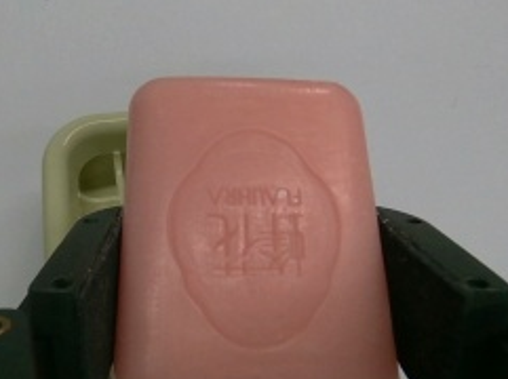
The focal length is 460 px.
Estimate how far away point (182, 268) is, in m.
0.082
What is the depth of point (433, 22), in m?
0.256
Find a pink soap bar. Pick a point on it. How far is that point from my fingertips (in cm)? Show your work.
Where the fingertips would meet: pixel (239, 241), depth ≈ 11.2 cm
Pink soap bar: pixel (256, 358), depth ≈ 7.7 cm
Forward = object depth − fingertip depth = 7.7 − 11.2 = -3.5 cm
Right of the fingertips ≈ -0.1 cm
Down from the fingertips ≈ 1.8 cm
Straight-line distance = √(forward² + right² + down²) = √((-3.5)² + (-0.1)² + 1.8²) = 3.9 cm
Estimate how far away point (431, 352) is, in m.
0.075
